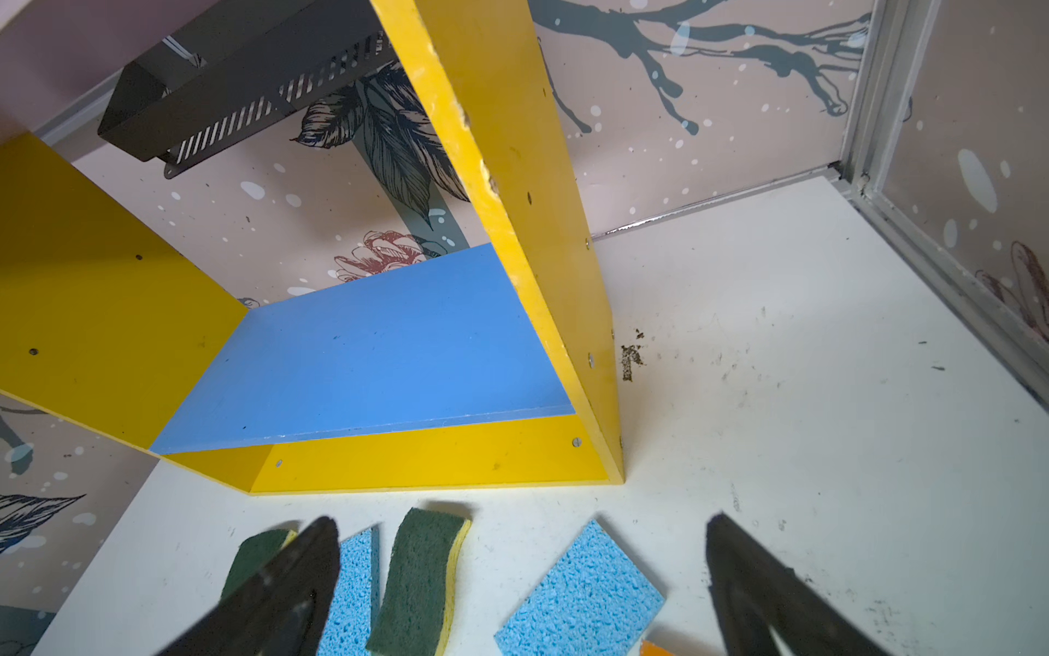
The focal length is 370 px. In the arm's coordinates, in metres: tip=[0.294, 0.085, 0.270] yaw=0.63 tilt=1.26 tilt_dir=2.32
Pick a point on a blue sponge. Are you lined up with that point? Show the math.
Blue sponge: pixel (595, 602)
Going straight down, the gripper lands at: (645, 651)
Gap right in the picture ≈ -0.031 m
Gap up in the picture ≈ 0.027 m
Picture right, in the arm's axes = (cos(yaw), sin(yaw)) = (cos(0.63), sin(0.63)) = (0.808, 0.589)
Picture up, in the arm's axes = (-sin(yaw), cos(yaw)) = (-0.589, 0.808)
Move = gap right · picture right + gap up · picture up = -0.031 · (0.808, 0.589) + 0.027 · (-0.589, 0.808) = (-0.041, 0.004) m
New position = tip + move = (0.294, 0.085) + (-0.041, 0.004) = (0.253, 0.089) m
Distance to move = √((-0.041)² + 0.004²) = 0.041 m
Lined up (within 0.02 m)? 0.041 ≥ 0.02, so no
